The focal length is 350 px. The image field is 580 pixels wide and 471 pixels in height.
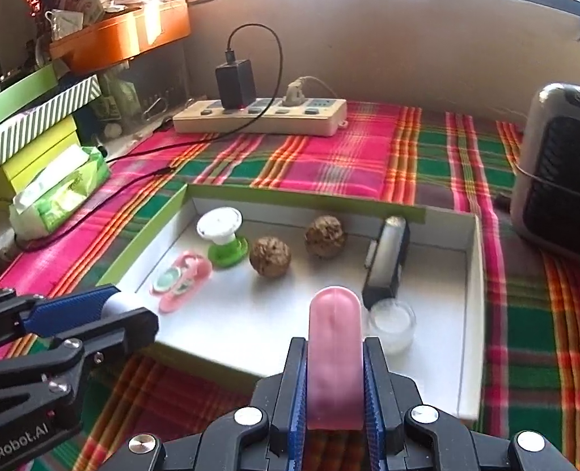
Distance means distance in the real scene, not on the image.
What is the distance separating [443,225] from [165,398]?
0.217 metres

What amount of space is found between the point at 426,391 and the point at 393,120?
14.85 inches

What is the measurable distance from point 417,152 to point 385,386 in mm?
332

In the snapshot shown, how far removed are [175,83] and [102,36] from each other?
196 mm

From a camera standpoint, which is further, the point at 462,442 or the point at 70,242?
the point at 70,242

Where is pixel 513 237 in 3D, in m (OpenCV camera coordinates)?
(0.181, -0.001, 0.243)

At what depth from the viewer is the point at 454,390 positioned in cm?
16.0

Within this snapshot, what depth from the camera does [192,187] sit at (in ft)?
0.970

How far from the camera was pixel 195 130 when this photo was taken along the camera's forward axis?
49.0 cm

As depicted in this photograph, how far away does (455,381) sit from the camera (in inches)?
6.48

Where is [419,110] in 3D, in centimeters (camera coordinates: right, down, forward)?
(18.4, -18.5, 46.0)

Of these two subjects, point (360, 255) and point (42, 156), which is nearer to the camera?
point (360, 255)

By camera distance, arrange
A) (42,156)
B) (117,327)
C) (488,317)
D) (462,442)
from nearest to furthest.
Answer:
1. (462,442)
2. (117,327)
3. (488,317)
4. (42,156)

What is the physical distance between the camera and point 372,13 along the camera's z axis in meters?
0.447

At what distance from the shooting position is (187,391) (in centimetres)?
18.7

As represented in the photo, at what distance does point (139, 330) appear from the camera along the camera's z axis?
14.5cm

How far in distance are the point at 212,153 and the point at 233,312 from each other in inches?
10.16

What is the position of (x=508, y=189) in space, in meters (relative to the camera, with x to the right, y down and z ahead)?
(0.215, -0.050, 0.297)

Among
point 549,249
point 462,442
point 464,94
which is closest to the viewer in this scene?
point 462,442

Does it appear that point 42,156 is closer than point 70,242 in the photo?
No

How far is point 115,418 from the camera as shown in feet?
0.575

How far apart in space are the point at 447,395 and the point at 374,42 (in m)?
0.502

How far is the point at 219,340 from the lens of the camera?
0.690 ft
